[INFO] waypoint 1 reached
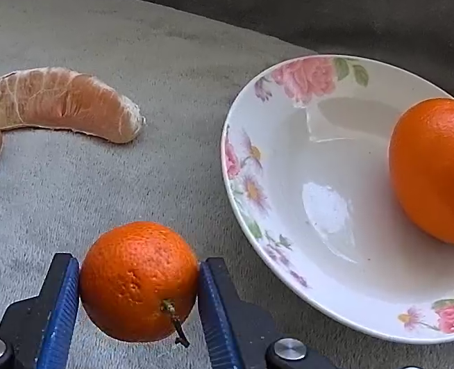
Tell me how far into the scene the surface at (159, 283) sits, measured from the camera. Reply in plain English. Estimated at 11.1 cm.
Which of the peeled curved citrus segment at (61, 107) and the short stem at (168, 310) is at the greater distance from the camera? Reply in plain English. The peeled curved citrus segment lies farther out.
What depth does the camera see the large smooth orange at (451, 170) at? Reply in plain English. 18.0 cm from the camera.
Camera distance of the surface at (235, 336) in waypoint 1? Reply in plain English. Roughly 8.6 cm from the viewpoint.
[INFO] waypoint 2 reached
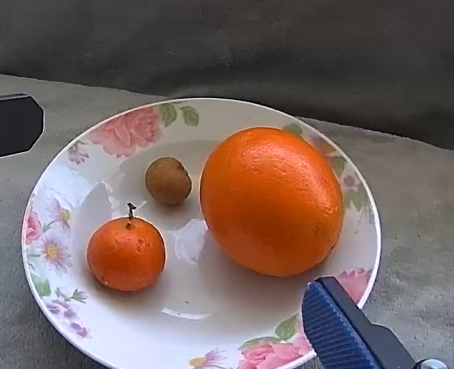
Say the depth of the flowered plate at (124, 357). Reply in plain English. About 15.8 cm from the camera.
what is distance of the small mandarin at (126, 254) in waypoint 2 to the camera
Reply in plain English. About 18.6 cm from the camera.
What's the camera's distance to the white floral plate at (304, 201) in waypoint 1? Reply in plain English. The depth is 21.6 cm.
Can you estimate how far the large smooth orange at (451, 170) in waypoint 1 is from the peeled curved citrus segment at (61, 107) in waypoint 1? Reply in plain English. That's roughly 21.1 cm.
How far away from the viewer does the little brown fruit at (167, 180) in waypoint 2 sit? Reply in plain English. Depth: 23.2 cm.
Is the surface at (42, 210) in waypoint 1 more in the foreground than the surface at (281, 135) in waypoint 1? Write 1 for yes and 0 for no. 1
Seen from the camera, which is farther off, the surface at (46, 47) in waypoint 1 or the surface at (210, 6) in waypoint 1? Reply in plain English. My answer is the surface at (210, 6) in waypoint 1.
